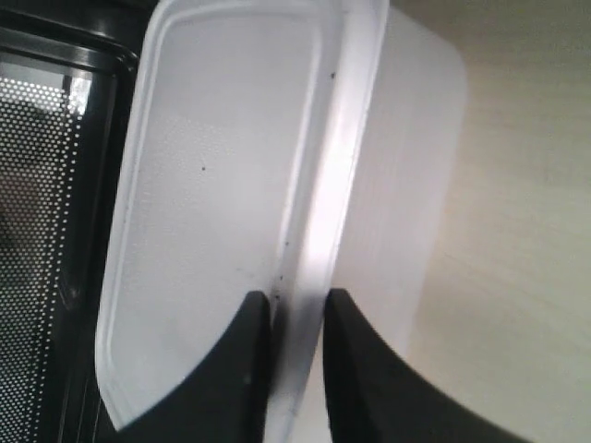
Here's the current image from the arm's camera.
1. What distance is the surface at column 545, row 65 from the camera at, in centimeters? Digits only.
13.3
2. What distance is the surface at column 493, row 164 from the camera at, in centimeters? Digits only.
14.2
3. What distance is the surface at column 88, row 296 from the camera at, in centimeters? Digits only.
25.9
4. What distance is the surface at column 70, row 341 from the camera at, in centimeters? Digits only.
25.9
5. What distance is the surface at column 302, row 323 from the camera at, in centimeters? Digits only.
11.0
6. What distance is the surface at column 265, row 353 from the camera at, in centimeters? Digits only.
10.1
